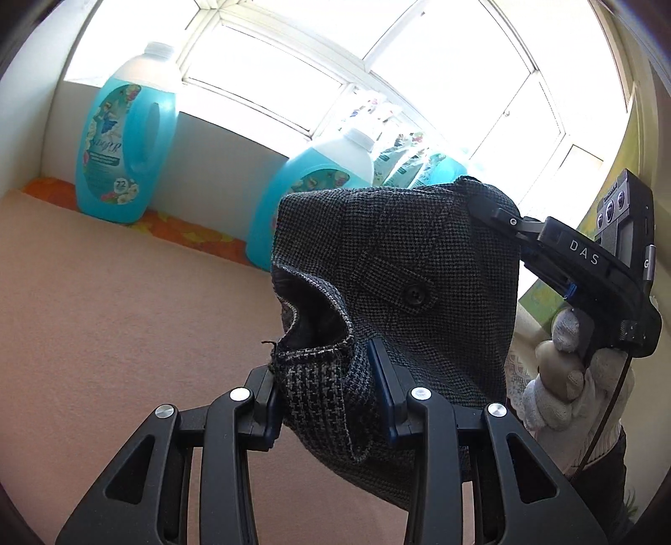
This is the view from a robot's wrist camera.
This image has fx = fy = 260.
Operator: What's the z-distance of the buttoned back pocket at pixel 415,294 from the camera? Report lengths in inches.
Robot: ~5.5in
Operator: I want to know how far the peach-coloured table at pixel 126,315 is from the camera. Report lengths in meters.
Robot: ~0.211m
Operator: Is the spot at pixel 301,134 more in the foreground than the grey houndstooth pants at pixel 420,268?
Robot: no
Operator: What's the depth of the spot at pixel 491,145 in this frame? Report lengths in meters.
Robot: ~1.253m
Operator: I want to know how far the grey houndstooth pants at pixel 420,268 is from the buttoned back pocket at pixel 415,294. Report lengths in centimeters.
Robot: ~1.4cm
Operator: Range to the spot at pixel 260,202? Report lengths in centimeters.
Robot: ~42.0cm
